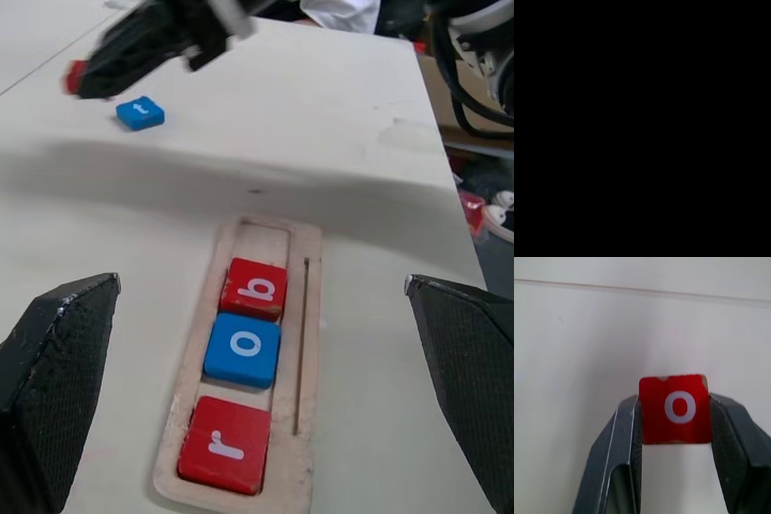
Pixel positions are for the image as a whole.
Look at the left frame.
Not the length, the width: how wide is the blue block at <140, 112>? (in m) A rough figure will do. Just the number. 0.04
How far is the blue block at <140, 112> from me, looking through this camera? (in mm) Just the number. 344
